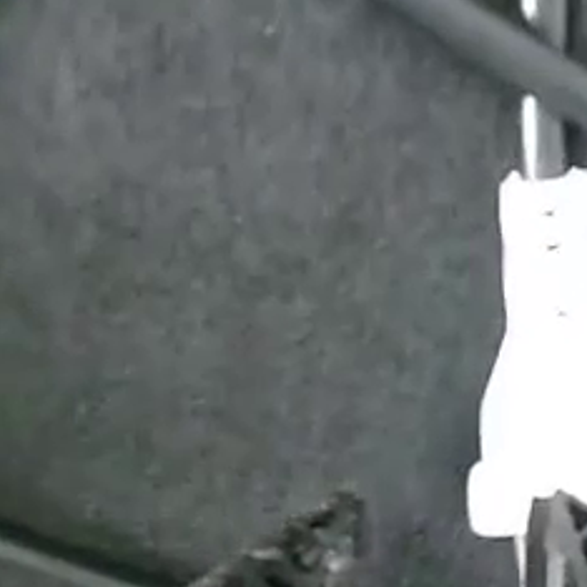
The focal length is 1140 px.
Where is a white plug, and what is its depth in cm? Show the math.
Location: (570, 420)
Opposite edges: (551, 178), (578, 498)
Span in pixels = √((578 - 551)² + (498 - 178)²) = 321 px
Actual span ≈ 3.6 cm
Depth = focal length × actual span / span in pixels = 1140 × 3.6 / 321 = 12.8 cm
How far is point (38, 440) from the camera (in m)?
0.133
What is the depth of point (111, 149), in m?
0.118
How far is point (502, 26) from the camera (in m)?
0.111
